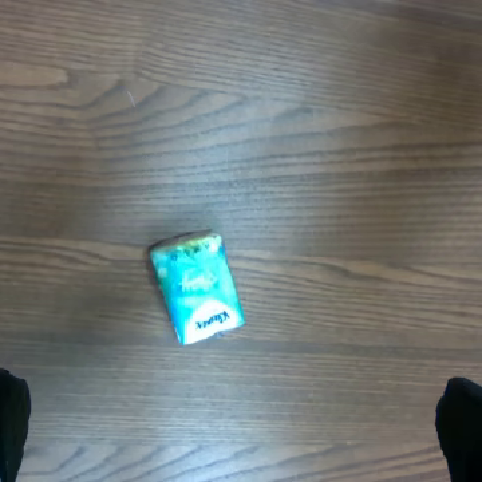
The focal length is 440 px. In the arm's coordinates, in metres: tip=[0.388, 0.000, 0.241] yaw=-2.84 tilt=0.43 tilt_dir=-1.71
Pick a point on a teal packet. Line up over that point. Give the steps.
Teal packet: at (190, 261)
Going straight down, the gripper lands at: (170, 267)
Offset right in the image ≈ 0.014 m
Offset up in the image ≈ 0.004 m
Image right, in the arm's axes = (cos(yaw), sin(yaw)) = (cos(-2.84), sin(-2.84)) = (-0.955, -0.297)
Image up, in the arm's axes = (-sin(yaw), cos(yaw)) = (0.297, -0.955)
Move = offset right * image right + offset up * image up = 0.014 * (-0.955, -0.297) + 0.004 * (0.297, -0.955) = (-0.012, -0.008) m
Target = tip + move = (0.388, 0.000) + (-0.012, -0.008) = (0.376, -0.008) m
Distance to move = sqrt((-0.012)^2 + (-0.008)^2) = 0.014 m
Lined up to begin with (within 0.02 m)? 0.014 < 0.02, so yes
